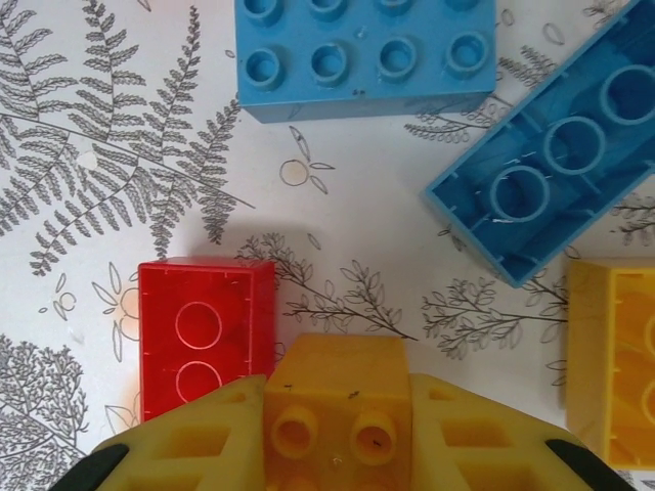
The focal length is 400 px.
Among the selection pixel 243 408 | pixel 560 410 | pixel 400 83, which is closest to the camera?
pixel 243 408

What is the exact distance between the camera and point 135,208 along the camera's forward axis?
0.127 meters

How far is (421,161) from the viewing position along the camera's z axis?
4.55 inches

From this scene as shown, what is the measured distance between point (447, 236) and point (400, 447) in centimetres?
6.1

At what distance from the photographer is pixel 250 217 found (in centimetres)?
12.3

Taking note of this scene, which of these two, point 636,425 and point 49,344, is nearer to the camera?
point 636,425

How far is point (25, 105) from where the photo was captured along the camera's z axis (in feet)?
0.423

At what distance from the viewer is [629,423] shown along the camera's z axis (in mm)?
94

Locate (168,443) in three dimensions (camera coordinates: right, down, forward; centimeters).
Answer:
(-2.9, 3.5, 7.0)

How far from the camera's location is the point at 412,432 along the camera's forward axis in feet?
0.245

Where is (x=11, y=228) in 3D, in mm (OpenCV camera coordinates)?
(-107, -6, 132)

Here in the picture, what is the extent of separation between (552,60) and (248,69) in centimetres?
8.3

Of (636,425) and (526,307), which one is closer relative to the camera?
(636,425)

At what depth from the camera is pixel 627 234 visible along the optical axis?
110 millimetres

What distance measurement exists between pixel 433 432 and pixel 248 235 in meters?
0.078

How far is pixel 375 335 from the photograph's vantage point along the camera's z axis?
121 millimetres

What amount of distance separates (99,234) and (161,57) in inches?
2.34
